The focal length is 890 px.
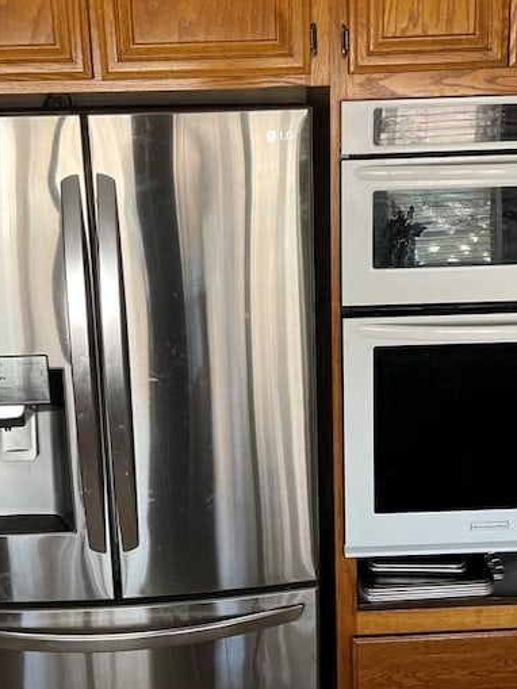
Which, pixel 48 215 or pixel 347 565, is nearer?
pixel 48 215

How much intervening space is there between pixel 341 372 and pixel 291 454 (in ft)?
0.68

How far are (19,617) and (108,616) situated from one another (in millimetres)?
194

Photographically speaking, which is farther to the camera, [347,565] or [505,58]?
[347,565]

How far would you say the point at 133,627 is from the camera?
6.58 ft

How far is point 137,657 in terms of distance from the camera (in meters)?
2.02

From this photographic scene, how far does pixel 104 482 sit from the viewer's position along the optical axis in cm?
191

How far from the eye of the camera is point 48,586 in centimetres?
199

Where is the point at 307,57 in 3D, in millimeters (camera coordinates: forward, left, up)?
(1775, -100, 582)

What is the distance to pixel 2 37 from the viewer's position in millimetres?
1753

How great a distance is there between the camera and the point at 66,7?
174cm

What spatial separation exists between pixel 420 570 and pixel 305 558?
36cm

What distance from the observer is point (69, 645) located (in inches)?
78.2

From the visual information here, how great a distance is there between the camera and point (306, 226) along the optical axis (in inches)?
71.6

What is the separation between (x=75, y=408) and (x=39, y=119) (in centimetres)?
58

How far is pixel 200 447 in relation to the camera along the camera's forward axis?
1.91m

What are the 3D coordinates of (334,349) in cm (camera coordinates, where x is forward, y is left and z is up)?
(196, -17, -1)

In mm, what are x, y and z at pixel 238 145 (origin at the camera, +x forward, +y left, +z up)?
(1748, 39, 394)

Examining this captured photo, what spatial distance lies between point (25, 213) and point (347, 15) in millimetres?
756

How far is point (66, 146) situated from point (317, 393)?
0.77 m

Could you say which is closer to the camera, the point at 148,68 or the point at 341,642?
the point at 148,68
